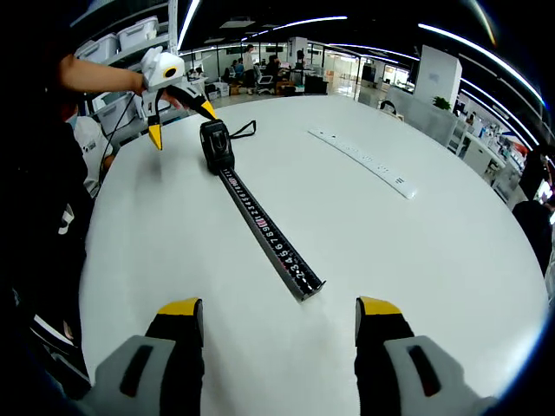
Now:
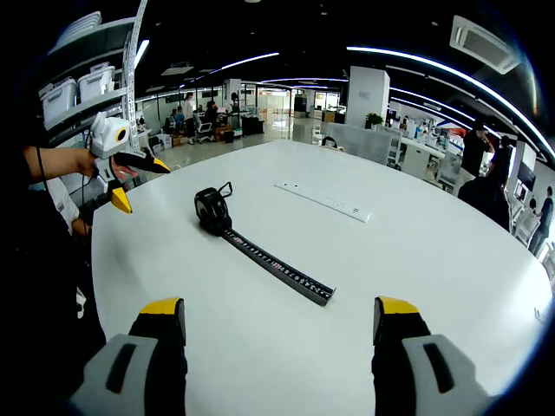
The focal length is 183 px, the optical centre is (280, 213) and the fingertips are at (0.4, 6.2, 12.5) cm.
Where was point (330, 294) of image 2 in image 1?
[315, 287]
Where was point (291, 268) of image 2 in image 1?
[278, 230]
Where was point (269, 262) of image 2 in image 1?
[254, 215]
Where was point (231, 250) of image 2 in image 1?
[221, 192]
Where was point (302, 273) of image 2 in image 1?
[289, 242]
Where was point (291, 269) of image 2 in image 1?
[278, 232]
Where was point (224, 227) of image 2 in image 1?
[223, 165]
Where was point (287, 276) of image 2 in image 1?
[268, 240]
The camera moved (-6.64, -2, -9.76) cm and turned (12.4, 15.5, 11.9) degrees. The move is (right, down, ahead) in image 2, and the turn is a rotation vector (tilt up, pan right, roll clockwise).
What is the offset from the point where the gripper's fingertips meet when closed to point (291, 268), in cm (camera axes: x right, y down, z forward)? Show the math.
In image 1: (278, 230)
Lens distortion: small
Corrected for the turn = (278, 230) rotated by (-12.4, -15.5, -11.9) degrees = (234, 278)
Disparity in x = 234 − 291 = -57 px
Pixels from centre = 234 − 280 = -46 px
Depth = (focal length × move right − pixels from centre × move ahead) / disparity = (183 × (-6.64) − (-46) × (-9.76)) / (-57) = (-1215.12 − 448.96) / (-57) = -1664.08 / (-57) = 29.2 cm
Right of the camera ≈ 1.8 cm
Down from the camera ≈ 9.0 cm
Offset = (right, down, depth) − fingertips = (1.8, 9.0, 29.2) − (0.4, 6.2, 12.5) = (1.4, 2.8, 16.7) cm
Is that point where the fingertips would close? no
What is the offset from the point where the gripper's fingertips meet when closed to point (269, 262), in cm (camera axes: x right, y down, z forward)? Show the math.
In image 1: (254, 215)
Lens distortion: small
Corrected for the turn = (254, 215) rotated by (-12.4, -15.5, -11.9) degrees = (204, 269)
Disparity in x = 204 − 269 = -65 px
Pixels from centre = 204 − 280 = -76 px
Depth = (focal length × move right − pixels from centre × move ahead) / disparity = (183 × (-6.64) − (-76) × (-9.76)) / (-65) = (-1215.12 − 741.76) / (-65) = -1956.88 / (-65) = 30.1 cm
Right of the camera = (x − centre x) × depth / focal length = (269 − 280) × 30.1 / 183 = -1.8 cm
Down from the camera = (y − centre y) × depth / focal length = (262 − 213) × 30.1 / 183 = 8.1 cm
Offset = (right, down, depth) − fingertips = (-1.8, 8.1, 30.1) − (0.4, 6.2, 12.5) = (-2.2, 1.9, 17.6) cm
Is that point where the fingertips would close? no
